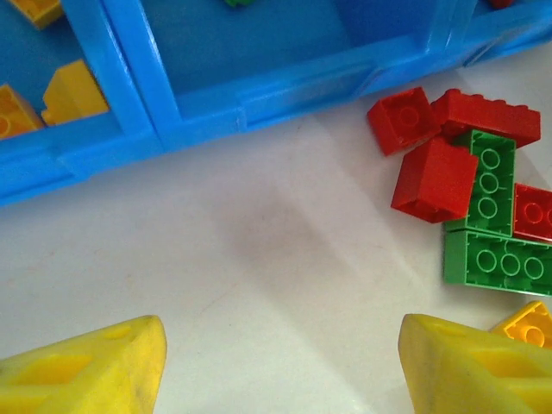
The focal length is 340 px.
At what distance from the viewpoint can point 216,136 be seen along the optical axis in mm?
179

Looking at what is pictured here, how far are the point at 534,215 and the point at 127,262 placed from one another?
9.73 inches

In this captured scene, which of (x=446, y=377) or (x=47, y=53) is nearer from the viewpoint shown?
(x=446, y=377)

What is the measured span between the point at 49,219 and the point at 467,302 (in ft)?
0.837

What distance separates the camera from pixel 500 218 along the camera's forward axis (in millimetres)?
205

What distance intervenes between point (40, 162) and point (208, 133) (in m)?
0.074

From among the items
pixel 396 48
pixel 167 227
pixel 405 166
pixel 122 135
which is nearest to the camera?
pixel 122 135

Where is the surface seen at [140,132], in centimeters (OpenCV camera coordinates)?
(-5.8, -3.2, 14.4)

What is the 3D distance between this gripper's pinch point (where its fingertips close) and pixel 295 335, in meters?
0.109

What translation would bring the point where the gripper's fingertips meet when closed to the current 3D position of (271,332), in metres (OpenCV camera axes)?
(-0.005, 0.037, 0.100)

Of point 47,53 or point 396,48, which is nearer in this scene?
point 396,48

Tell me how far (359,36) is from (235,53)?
82 millimetres

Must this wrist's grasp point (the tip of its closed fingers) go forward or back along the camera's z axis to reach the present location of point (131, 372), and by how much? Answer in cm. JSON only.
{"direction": "back", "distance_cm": 1.8}

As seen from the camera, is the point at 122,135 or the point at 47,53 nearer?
the point at 122,135

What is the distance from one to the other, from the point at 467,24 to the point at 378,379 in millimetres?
200

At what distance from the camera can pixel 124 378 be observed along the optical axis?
0.238 feet

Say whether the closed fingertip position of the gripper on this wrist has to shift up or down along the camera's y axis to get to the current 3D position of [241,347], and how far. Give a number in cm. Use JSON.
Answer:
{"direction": "down", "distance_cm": 4.4}

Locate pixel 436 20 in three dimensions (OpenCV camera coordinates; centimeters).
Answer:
(7.7, -9.0, 16.2)

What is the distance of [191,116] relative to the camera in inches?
5.93

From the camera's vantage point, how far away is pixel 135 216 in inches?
7.60

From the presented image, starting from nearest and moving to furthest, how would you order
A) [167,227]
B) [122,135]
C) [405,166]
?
1. [122,135]
2. [167,227]
3. [405,166]

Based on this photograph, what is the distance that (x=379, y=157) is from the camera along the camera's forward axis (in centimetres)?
22.3

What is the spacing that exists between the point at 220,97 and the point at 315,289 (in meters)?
0.120

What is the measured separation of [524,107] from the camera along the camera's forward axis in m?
0.211

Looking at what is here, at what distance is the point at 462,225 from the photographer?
0.200 meters

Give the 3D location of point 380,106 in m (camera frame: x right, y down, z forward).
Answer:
(0.063, -0.060, 0.204)

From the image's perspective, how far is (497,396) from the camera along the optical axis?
0.179 ft
